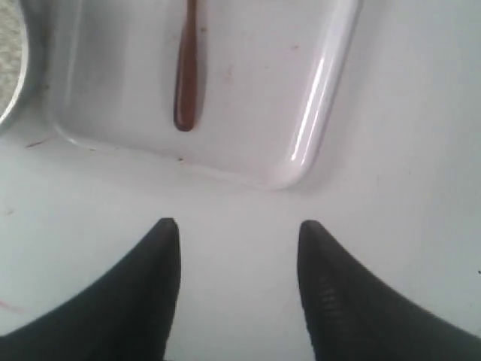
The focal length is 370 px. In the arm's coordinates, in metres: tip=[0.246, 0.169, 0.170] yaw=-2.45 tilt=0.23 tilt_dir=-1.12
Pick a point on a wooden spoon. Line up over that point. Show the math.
Wooden spoon: pixel (186, 88)
Going straight down, the gripper lands at: (223, 173)
Error right in the picture ≈ -0.029 m
Error up in the picture ≈ 0.064 m
Picture right, in the arm's axes = (cos(yaw), sin(yaw)) = (cos(-2.45), sin(-2.45)) = (-0.770, -0.638)
Picture up, in the arm's axes = (-sin(yaw), cos(yaw)) = (0.638, -0.770)
Move = error right · picture right + error up · picture up = -0.029 · (-0.770, -0.638) + 0.064 · (0.638, -0.770) = (0.063, -0.031) m
New position = tip + move = (0.246, 0.169) + (0.063, -0.031) = (0.309, 0.138) m
Length of the move = √(0.063² + (-0.031)²) = 0.070 m
Lined up to begin with (within 0.02 m)? 0.070 ≥ 0.02, so no
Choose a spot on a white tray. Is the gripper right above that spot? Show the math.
White tray: pixel (271, 56)
Going straight down, the gripper lands at: (223, 173)
Error right in the picture ≈ 0.035 m
Error up in the picture ≈ 0.091 m
Picture right, in the arm's axes = (cos(yaw), sin(yaw)) = (cos(-2.45), sin(-2.45)) = (-0.770, -0.638)
Picture up, in the arm's axes = (-sin(yaw), cos(yaw)) = (0.638, -0.770)
Move = error right · picture right + error up · picture up = 0.035 · (-0.770, -0.638) + 0.091 · (0.638, -0.770) = (0.031, -0.092) m
New position = tip + move = (0.246, 0.169) + (0.031, -0.092) = (0.277, 0.077) m
Length of the move = √(0.031² + (-0.092)²) = 0.097 m
Lined up (within 0.02 m)? 0.097 ≥ 0.02, so no
